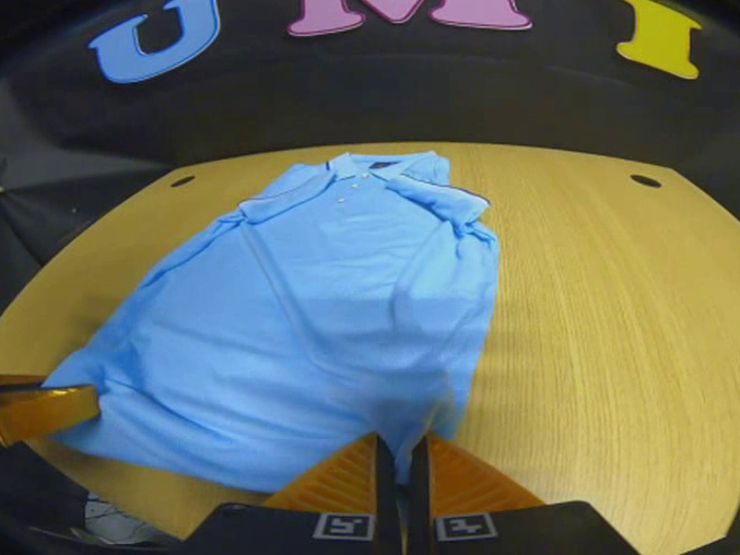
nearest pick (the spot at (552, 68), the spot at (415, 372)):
The spot at (415, 372)
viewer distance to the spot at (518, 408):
0.177 m
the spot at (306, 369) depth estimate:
0.215 m
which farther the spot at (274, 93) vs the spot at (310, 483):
The spot at (274, 93)
